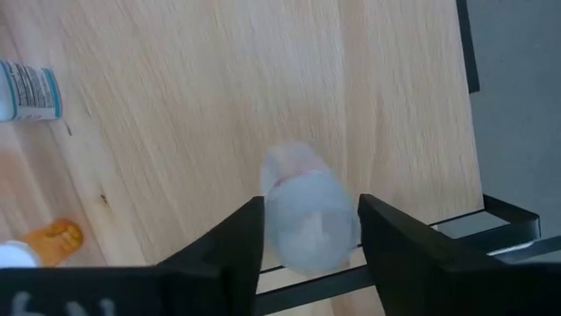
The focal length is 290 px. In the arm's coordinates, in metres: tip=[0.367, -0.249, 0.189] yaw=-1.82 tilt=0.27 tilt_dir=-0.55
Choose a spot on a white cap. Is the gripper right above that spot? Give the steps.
White cap: at (18, 255)
Spot straight below the gripper: (312, 208)
Error right in the picture ≈ -0.220 m
Error up in the picture ≈ -0.073 m
Picture right, in the arm's axes = (cos(yaw), sin(yaw)) = (cos(-1.82), sin(-1.82)) = (-0.247, -0.969)
Picture up, in the arm's axes = (-sin(yaw), cos(yaw)) = (0.969, -0.247)
Move = error right × picture right + error up × picture up = -0.220 × (-0.247, -0.969) + (-0.073) × (0.969, -0.247) = (-0.016, 0.231) m
New position = tip + move = (0.367, -0.249) + (-0.016, 0.231) = (0.351, -0.018) m
Length of the move = √((-0.016)² + 0.231²) = 0.232 m
Lined up (within 0.02 m)? 0.232 ≥ 0.02, so no
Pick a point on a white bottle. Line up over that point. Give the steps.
White bottle: at (30, 96)
Spot straight below the gripper: (312, 208)
Error right in the picture ≈ -0.214 m
Error up in the picture ≈ 0.058 m
Picture right, in the arm's axes = (cos(yaw), sin(yaw)) = (cos(-1.82), sin(-1.82)) = (-0.247, -0.969)
Picture up, in the arm's axes = (-sin(yaw), cos(yaw)) = (0.969, -0.247)
Move = error right × picture right + error up × picture up = -0.214 × (-0.247, -0.969) + 0.058 × (0.969, -0.247) = (0.109, 0.193) m
New position = tip + move = (0.367, -0.249) + (0.109, 0.193) = (0.476, -0.056) m
Length of the move = √(0.109² + 0.193²) = 0.222 m
Lined up already (within 0.02 m)? 0.222 ≥ 0.02, so no
